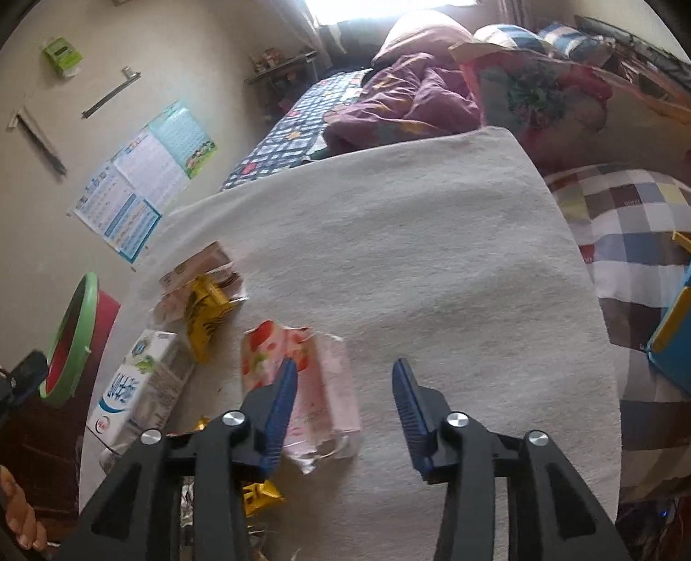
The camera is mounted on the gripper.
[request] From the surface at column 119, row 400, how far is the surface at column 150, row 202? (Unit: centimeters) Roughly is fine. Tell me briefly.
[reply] Roughly 186 centimeters in a straight line.
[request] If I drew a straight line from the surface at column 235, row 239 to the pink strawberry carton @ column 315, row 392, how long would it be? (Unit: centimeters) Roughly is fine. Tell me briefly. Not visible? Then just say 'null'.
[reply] Looks like 22 centimeters.
